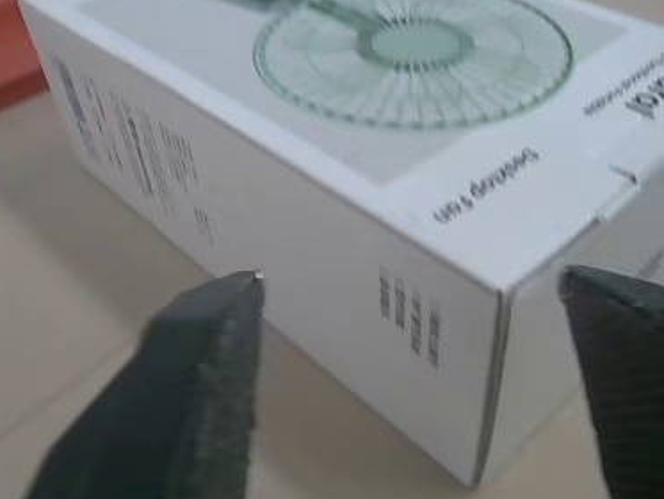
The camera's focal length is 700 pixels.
(1) How far back from the lens is the box at [380, 109]? In centimeters, please. No need to be exact.
Solution: I'd say 21cm.
(2) Say whether the spot at [66, 391] sits closer to the lens than the spot at [307, 163] does. Answer yes or no.
Solution: No.
(3) What's the 3D distance the spot at [554, 154] to the box at [380, 109]? In centimeters, please. No need to be exact.
Solution: The distance is about 5cm.
(4) how much farther is the spot at [18, 159] compared to the spot at [518, 368]
In centimeters, please. No need to be exact.
Solution: It's 17cm deeper.
(5) What is the distance between the camera and the spot at [554, 154]? In centimeters, please. No need to be exact.
Solution: I'd estimate 19cm.
(6) what is distance between the spot at [518, 368] and the spot at [460, 321]
In centimeters, please. No need to be exact.
Solution: I get 2cm.
(7) How far is the spot at [460, 321] from where the picture was taken? In centimeters, please. No need to be exact.
Solution: Depth: 17cm.
(8) Tell me how far into the scene the spot at [41, 403] sits, measured from the camera. In centimeters, please. No need to be exact.
Solution: Roughly 24cm from the viewpoint.
